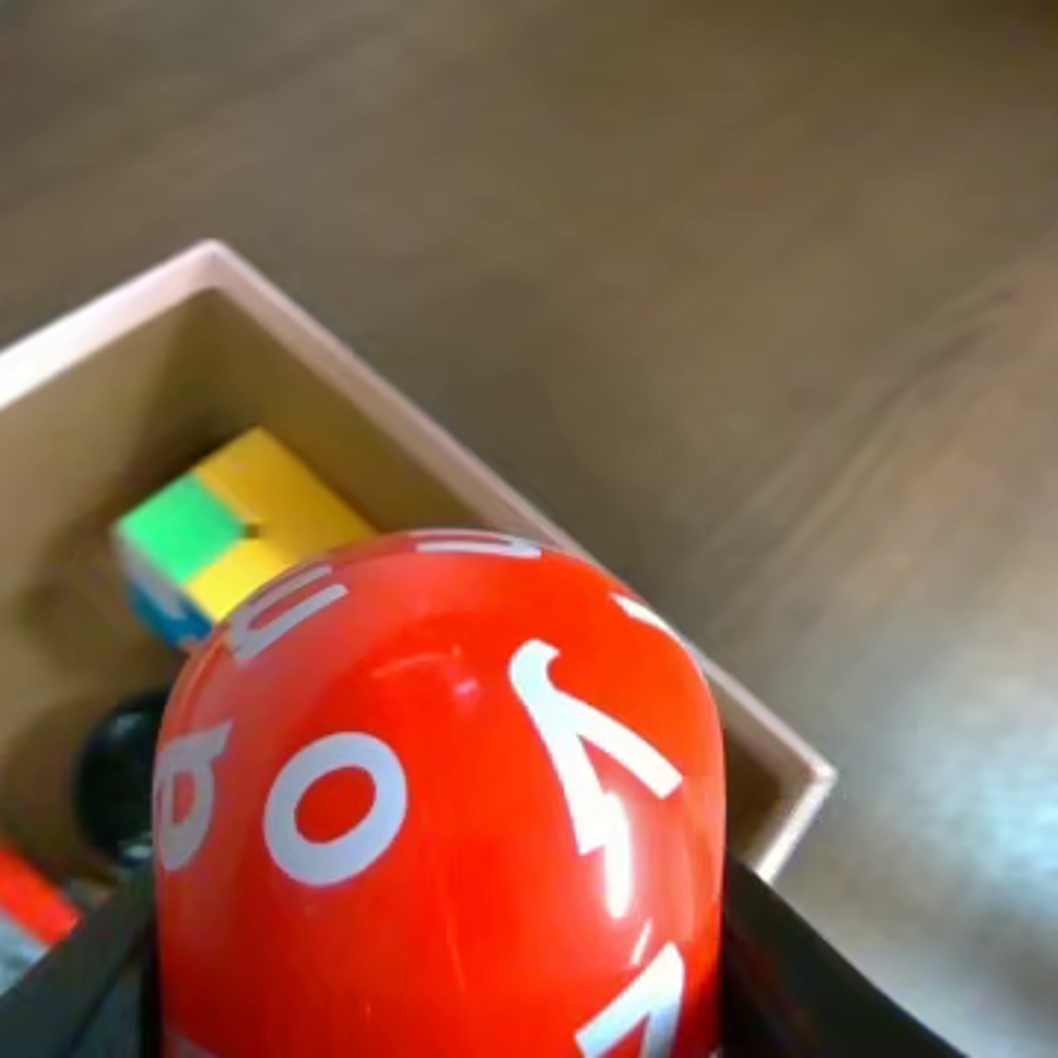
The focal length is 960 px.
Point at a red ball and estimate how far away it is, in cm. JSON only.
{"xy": [442, 797], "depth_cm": 6.7}
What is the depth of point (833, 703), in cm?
31.5
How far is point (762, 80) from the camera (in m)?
0.497
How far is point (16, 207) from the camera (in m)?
0.366
